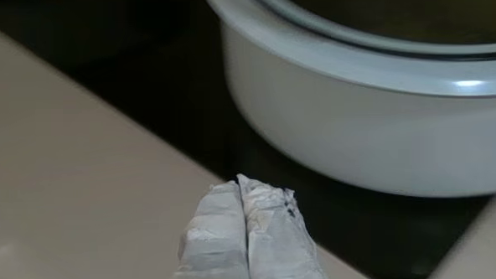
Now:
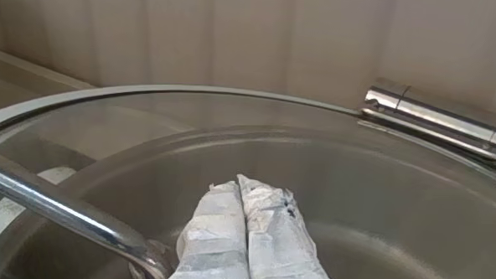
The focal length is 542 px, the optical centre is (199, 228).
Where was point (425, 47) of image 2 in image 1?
out of view
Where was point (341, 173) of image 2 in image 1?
out of view
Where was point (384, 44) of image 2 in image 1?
out of view
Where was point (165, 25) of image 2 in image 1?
out of view
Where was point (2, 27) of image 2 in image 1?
out of view
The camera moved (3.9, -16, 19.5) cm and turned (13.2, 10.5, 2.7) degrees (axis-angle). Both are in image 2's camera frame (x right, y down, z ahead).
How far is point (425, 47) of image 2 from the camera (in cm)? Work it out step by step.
Same point in image 1: out of view, so can't triangulate
Depth ≈ 38.3 cm
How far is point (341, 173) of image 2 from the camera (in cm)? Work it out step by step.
Same point in image 1: out of view, so can't triangulate
Depth ≈ 34.3 cm
